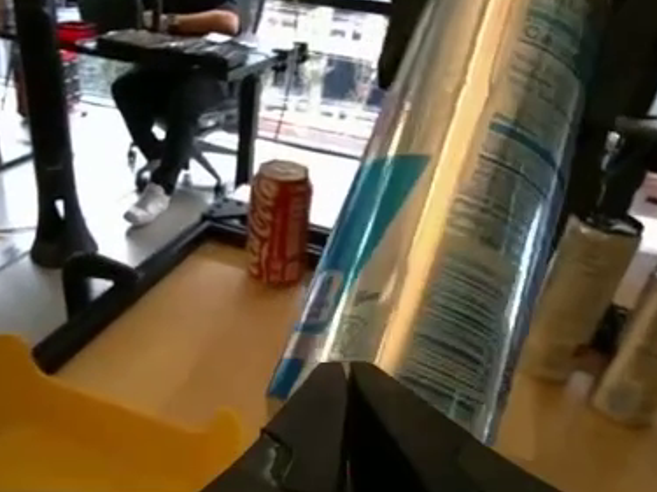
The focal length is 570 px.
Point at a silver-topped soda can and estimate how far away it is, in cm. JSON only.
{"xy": [423, 291], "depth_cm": 11.8}
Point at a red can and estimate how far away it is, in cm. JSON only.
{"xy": [279, 189], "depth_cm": 56.5}
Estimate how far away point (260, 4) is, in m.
3.116
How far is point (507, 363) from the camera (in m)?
0.121
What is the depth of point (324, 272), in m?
0.134
